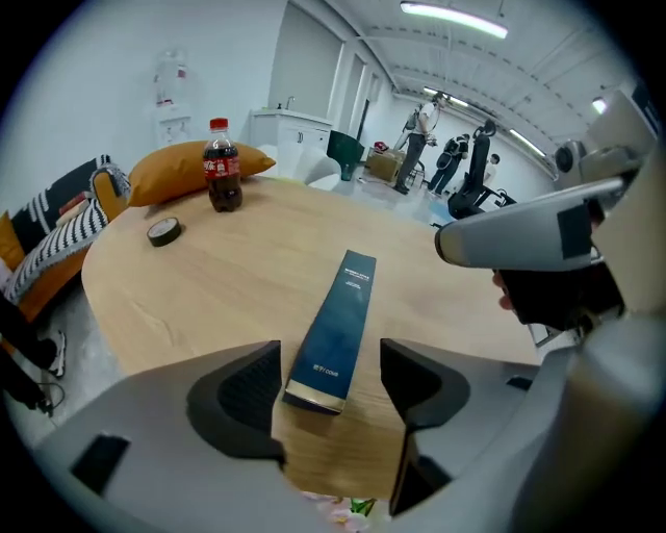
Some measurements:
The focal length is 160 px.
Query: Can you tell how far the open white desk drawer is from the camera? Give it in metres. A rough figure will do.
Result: Open white desk drawer not found
Query: Is there a blue box in this image?
Result: Yep
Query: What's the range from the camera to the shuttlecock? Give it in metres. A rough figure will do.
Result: No shuttlecock in this image
Query: Find a cola bottle. Give the pixel, then the depth in metres.
Result: column 221, row 166, 0.19 m
